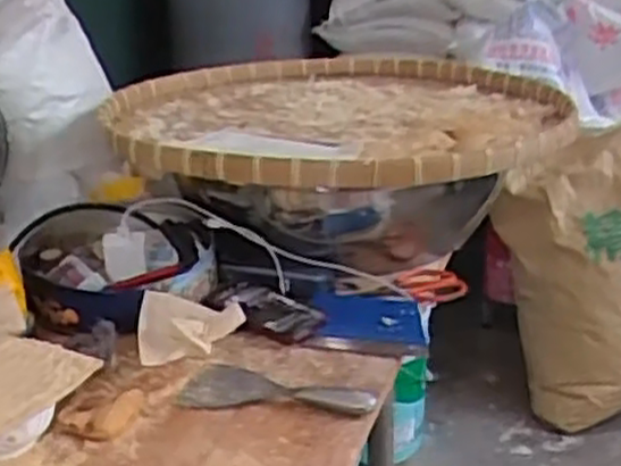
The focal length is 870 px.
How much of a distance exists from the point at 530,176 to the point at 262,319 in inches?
30.10

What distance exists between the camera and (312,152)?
1.30 meters

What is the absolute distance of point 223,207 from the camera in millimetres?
1270

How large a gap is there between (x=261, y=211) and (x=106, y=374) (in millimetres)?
348

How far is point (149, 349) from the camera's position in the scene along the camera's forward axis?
1075 mm

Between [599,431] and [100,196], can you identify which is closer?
[100,196]

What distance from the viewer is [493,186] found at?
1244 mm

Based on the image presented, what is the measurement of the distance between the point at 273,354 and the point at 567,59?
972 mm

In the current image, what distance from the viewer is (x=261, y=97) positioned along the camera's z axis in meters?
1.55

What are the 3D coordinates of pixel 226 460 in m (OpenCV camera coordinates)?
(-0.084, 0.227, 0.863)

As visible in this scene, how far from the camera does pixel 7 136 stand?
138.2cm

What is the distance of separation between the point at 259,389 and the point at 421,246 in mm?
385

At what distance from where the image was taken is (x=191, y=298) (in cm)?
115.6

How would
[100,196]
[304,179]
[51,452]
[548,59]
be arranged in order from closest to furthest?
[51,452]
[304,179]
[100,196]
[548,59]

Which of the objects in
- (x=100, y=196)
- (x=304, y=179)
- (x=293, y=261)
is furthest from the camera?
(x=100, y=196)

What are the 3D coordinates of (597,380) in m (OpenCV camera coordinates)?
(0.581, 0.297, 1.749)

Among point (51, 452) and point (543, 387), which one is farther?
point (543, 387)

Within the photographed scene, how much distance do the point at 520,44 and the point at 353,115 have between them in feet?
1.45

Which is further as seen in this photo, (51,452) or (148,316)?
(148,316)

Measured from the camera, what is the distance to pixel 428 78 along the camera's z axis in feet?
4.89

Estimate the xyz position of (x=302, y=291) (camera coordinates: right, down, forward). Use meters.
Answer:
(-0.011, 0.081, 1.199)

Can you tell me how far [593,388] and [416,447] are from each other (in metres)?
0.38

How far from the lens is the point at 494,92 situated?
1423 millimetres
